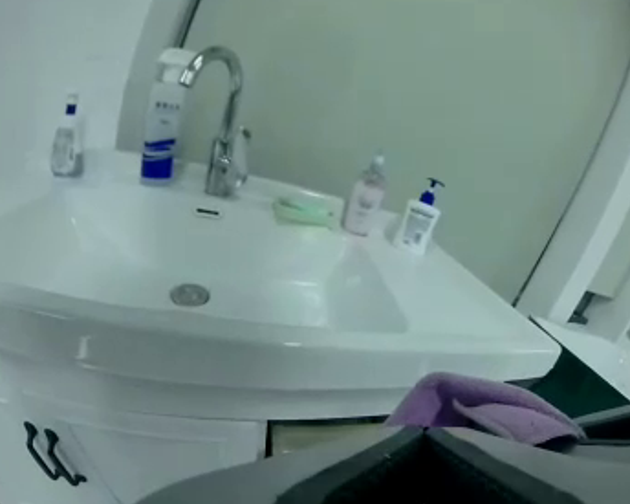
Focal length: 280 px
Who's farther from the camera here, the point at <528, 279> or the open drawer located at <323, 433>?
point at <528, 279>

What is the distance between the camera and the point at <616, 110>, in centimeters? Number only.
71.9

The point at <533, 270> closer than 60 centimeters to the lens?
no

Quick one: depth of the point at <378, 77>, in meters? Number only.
0.738

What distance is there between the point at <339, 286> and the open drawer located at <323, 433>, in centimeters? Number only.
24.7

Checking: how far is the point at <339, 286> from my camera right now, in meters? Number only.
0.500

